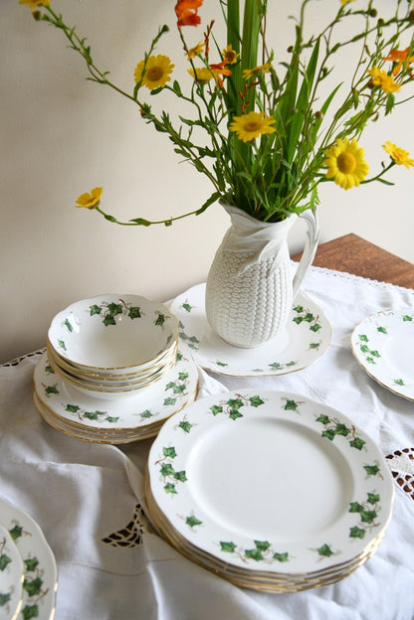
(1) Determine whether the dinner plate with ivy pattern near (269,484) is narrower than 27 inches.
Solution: Yes.
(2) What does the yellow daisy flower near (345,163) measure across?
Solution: Around 2.1 inches.
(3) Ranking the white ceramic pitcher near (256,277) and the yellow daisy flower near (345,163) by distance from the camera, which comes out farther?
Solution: The white ceramic pitcher.
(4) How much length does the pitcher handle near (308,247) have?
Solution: Around 5.0 inches.
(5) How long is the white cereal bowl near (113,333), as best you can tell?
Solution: Around 6.7 inches.
